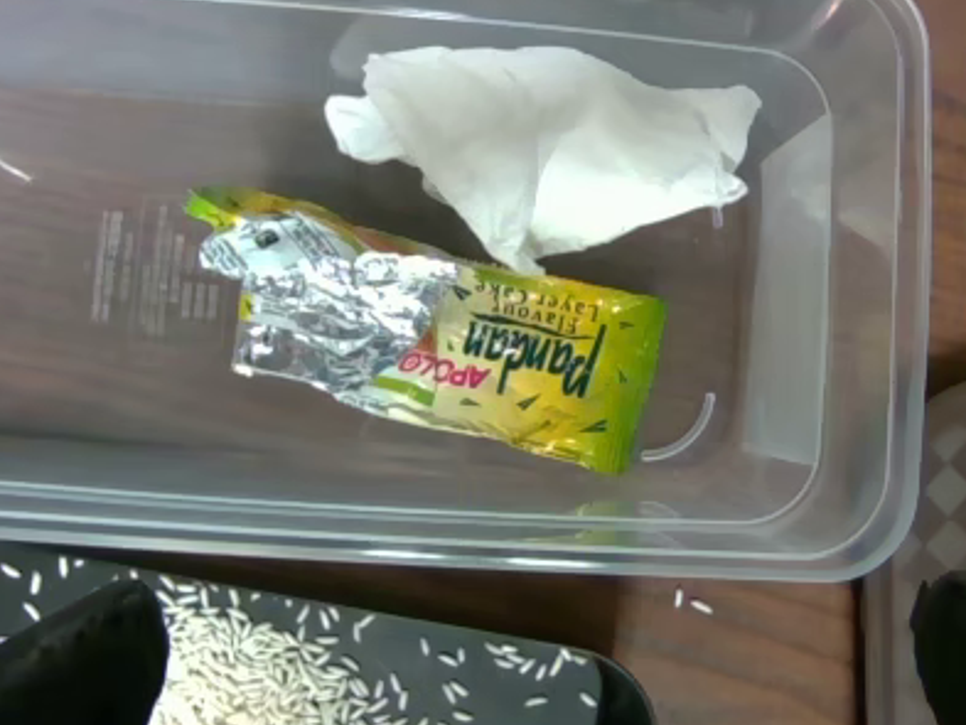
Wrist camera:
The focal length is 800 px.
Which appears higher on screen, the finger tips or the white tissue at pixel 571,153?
the white tissue at pixel 571,153

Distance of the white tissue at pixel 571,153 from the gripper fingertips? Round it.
14 centimetres

